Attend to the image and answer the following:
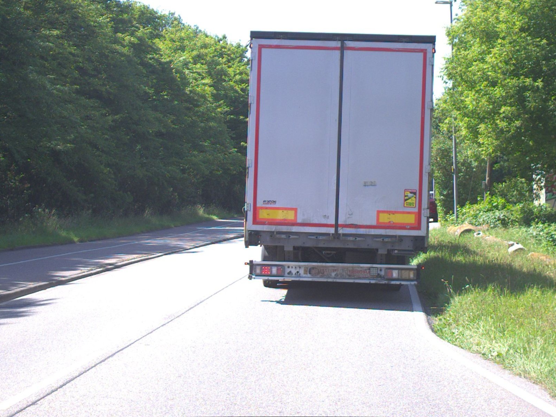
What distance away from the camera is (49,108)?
135ft

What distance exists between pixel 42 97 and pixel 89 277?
1757 cm

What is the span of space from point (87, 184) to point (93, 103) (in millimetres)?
6260

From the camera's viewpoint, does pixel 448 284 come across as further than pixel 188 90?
No

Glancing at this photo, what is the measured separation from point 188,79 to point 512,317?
170 ft

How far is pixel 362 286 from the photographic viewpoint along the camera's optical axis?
16271 mm

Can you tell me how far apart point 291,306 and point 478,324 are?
134 inches

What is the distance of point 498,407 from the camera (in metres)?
8.53

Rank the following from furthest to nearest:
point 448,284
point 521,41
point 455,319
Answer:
point 521,41 → point 448,284 → point 455,319

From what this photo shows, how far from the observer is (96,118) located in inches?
2020

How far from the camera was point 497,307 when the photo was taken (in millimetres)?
13677

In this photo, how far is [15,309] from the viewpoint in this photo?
57.1 feet

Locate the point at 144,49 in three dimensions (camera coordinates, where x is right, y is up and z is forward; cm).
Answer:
(-678, 800, 6030)

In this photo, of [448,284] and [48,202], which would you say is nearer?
[448,284]

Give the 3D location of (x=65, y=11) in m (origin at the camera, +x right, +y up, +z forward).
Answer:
(-9.38, 8.63, 52.59)

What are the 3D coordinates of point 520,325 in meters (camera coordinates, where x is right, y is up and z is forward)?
(2.67, -1.28, 13.13)

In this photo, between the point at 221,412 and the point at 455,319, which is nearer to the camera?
the point at 221,412

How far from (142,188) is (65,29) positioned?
779 inches

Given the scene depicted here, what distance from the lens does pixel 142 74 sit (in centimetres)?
5675

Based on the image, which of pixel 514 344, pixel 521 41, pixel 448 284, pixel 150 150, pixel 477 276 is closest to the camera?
pixel 514 344

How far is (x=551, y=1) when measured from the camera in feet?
110

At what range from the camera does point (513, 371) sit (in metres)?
10.3

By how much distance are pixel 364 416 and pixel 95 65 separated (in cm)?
4201
